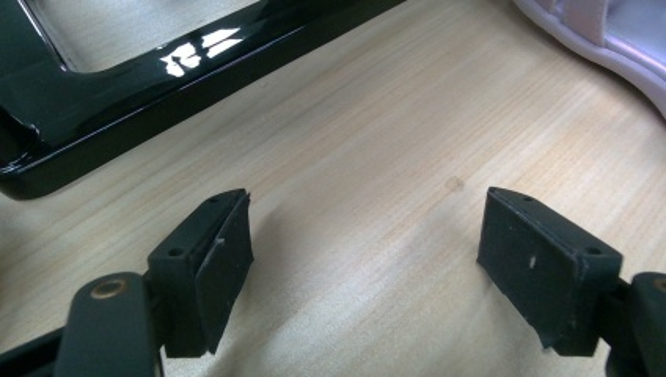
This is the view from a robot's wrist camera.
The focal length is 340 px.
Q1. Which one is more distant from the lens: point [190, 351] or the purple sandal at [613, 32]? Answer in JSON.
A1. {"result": "purple sandal at [613, 32]"}

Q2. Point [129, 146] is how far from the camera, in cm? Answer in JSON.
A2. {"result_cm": 12.2}

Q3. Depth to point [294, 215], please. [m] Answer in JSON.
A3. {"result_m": 0.111}

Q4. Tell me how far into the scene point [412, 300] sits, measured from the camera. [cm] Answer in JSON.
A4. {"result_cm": 9.9}

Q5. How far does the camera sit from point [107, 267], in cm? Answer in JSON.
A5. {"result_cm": 10.2}

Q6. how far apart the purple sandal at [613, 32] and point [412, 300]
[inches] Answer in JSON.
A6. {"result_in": 5.4}

